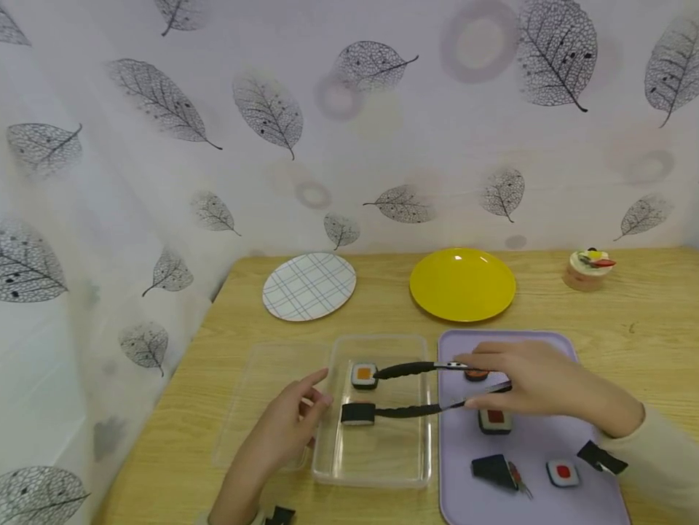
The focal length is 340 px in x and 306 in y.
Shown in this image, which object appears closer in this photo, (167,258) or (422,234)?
(167,258)

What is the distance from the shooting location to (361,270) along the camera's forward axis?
2.418 ft

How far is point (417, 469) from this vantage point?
467mm

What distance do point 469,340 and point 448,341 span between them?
0.115ft

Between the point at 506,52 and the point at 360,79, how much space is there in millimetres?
201

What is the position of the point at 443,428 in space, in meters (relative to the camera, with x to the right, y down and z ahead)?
(0.136, 0.267, 0.488)

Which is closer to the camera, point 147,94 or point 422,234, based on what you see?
point 147,94

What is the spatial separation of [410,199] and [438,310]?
0.24 m

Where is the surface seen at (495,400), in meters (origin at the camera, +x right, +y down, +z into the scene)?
(0.173, 0.180, 0.393)

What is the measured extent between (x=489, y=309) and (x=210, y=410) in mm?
508

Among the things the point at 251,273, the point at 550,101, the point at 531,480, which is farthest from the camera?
the point at 251,273

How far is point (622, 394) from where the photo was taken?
1.085 feet

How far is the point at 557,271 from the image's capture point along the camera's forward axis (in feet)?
2.12

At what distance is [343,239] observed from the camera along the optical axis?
76.0 cm

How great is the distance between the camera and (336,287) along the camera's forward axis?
726mm

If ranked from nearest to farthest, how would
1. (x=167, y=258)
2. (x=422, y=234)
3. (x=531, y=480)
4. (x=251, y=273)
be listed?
(x=531, y=480)
(x=167, y=258)
(x=422, y=234)
(x=251, y=273)

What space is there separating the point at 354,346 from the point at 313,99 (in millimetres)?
459

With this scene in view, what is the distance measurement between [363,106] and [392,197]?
0.19 metres

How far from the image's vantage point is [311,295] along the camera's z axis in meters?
0.72

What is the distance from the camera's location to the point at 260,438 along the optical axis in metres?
0.41

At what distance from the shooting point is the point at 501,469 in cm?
43.3

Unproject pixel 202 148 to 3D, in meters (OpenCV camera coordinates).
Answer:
(-0.261, -0.226, 0.639)
